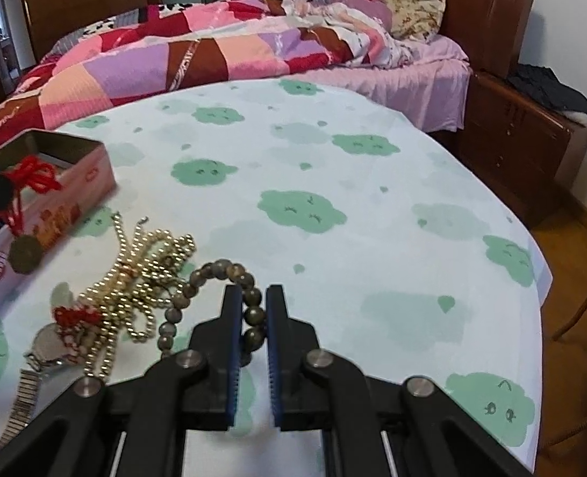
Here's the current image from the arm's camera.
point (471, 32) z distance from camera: 44.7 in.
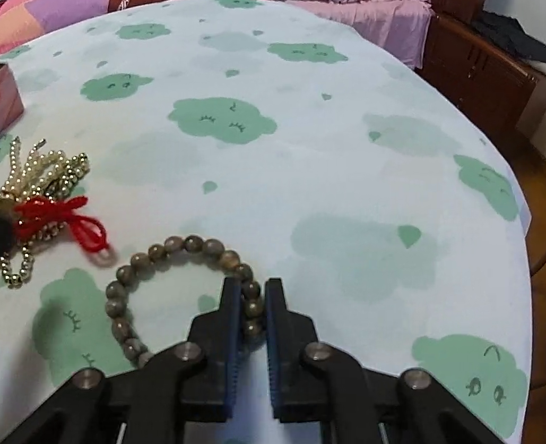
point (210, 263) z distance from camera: 5.4 in.
